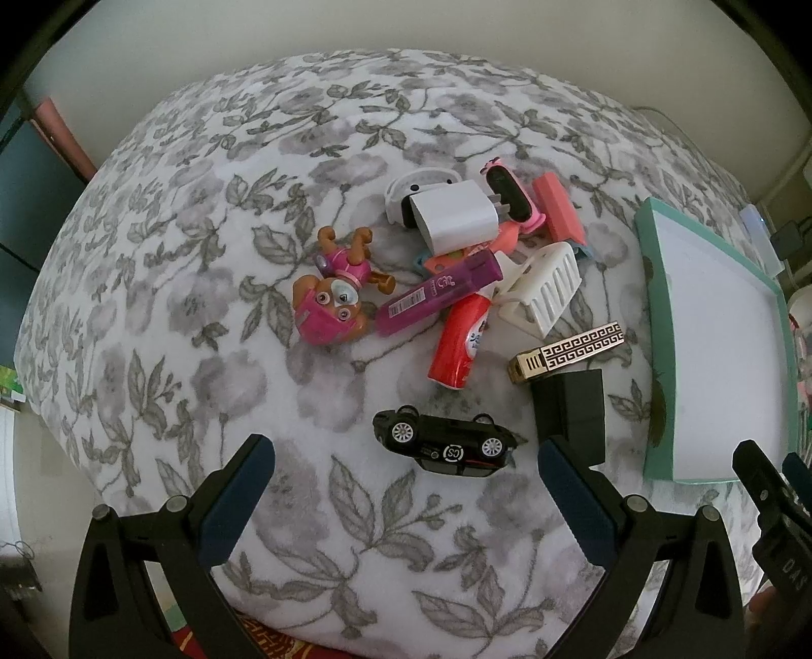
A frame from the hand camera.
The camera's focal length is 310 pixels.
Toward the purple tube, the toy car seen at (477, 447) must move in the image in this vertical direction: up.
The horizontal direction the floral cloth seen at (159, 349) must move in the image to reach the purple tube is right.
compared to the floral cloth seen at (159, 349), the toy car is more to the right in this shot.
